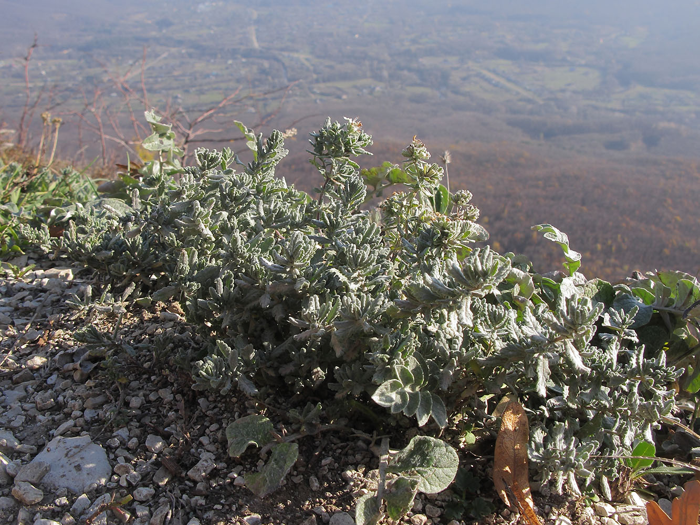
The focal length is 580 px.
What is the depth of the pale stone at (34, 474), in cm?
41.4
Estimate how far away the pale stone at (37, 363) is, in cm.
53.6
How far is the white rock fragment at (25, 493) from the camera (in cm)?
39.8
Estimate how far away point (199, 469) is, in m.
0.421
